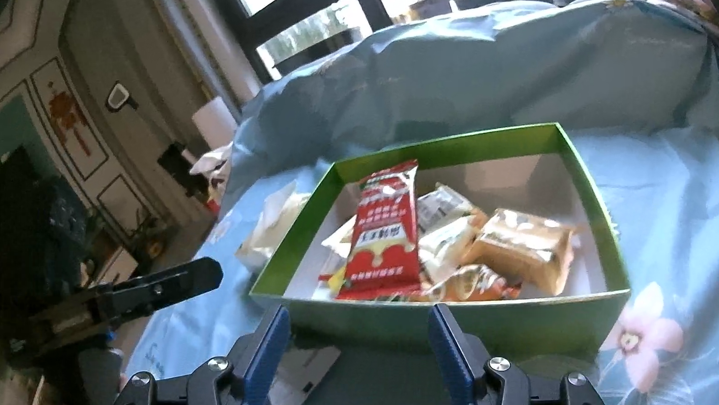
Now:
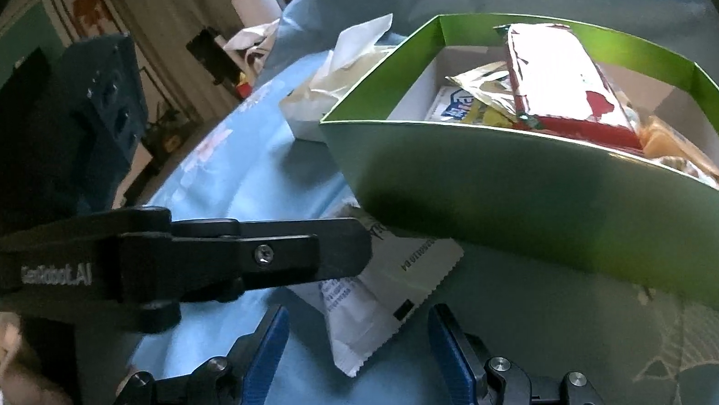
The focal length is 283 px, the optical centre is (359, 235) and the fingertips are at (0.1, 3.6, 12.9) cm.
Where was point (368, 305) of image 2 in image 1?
[287, 386]
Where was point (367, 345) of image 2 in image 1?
out of view
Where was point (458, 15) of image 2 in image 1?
[349, 159]
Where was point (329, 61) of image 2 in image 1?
[261, 220]
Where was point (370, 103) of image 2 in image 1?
[282, 270]
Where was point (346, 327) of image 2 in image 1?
[278, 398]
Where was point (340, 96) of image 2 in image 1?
[268, 256]
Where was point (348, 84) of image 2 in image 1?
[273, 245]
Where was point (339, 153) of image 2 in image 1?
[265, 307]
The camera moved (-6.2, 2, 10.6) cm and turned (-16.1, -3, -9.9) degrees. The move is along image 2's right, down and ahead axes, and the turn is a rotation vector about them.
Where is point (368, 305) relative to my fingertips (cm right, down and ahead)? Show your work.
Match in image 1: (287, 386)
Lens distortion: too large to triangulate
Depth ≈ 11.4 cm
Right of the camera = (x − centre x) × depth / focal length = (368 − 359) × 11.4 / 283 = 0.4 cm
Down from the camera = (y − centre y) × depth / focal length = (305 − 235) × 11.4 / 283 = 2.8 cm
From the fingertips = (right, down, depth) − fingertips = (0.4, 2.8, 11.4) − (0.1, 3.6, 12.9) = (0.3, -0.8, -1.5) cm
Between the fingers? maybe
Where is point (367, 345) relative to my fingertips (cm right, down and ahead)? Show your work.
Match in image 1: out of view, so can't triangulate
Depth ≈ 11.1 cm
Right of the camera ≈ 0.3 cm
Down from the camera ≈ 4.5 cm
From the fingertips = (right, down, depth) − fingertips = (0.3, 4.5, 11.1) − (0.1, 3.6, 12.9) = (0.2, 0.9, -1.8) cm
Between the fingers? yes
